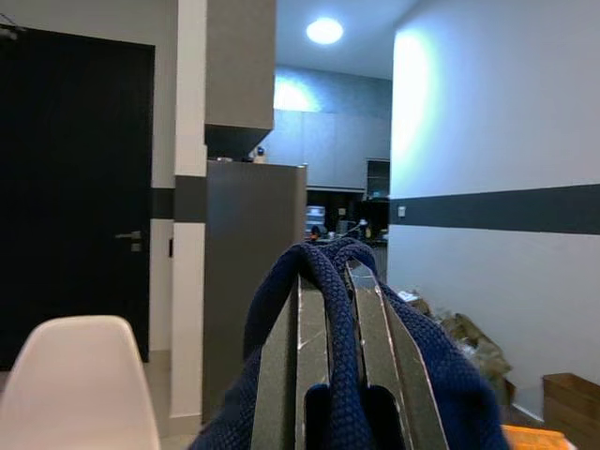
From the camera's viewpoint, the farther of pixel (382,355) and pixel (45,341) is pixel (45,341).
In camera coordinates, pixel (210,430) has a depth of 74 mm.
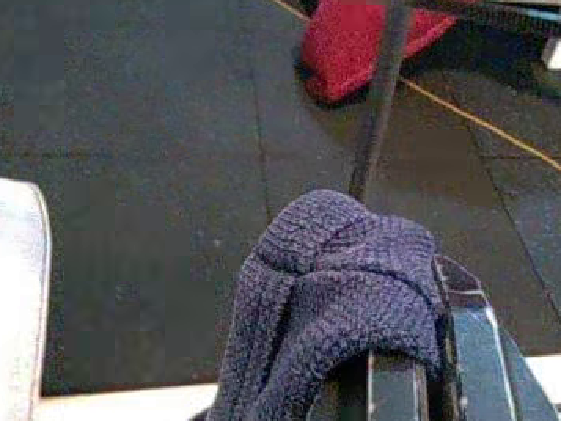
From the camera's viewpoint, the farther of pixel (489,314) and pixel (519,277) is pixel (519,277).
In camera coordinates, pixel (277,239) has a depth of 110 mm.
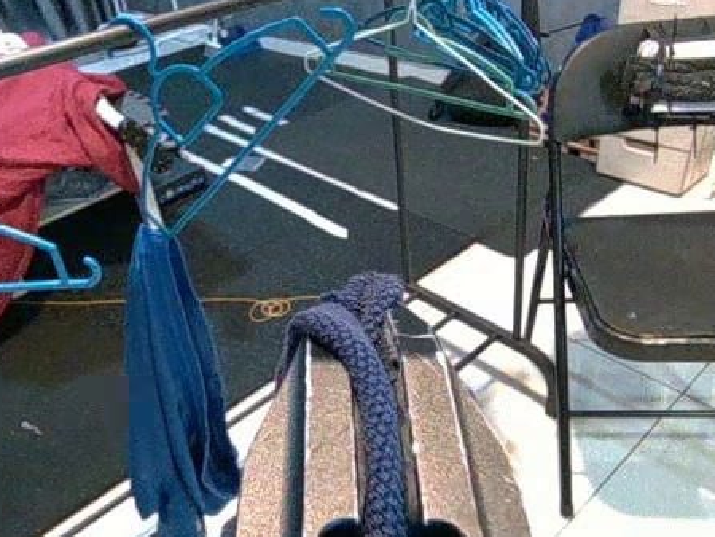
From the camera's viewpoint, the farther of pixel (421,289) and pixel (476,59) is pixel (421,289).
In camera coordinates, pixel (370,446) has a depth of 77 mm.
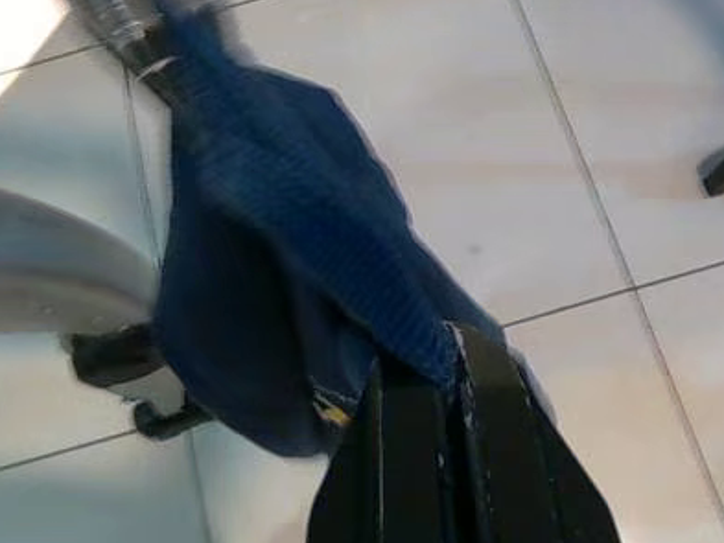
From the camera's viewpoint, the farther of pixel (664,455) and pixel (408,409) is pixel (664,455).
In camera coordinates, pixel (660,240) has a depth of 888 mm.
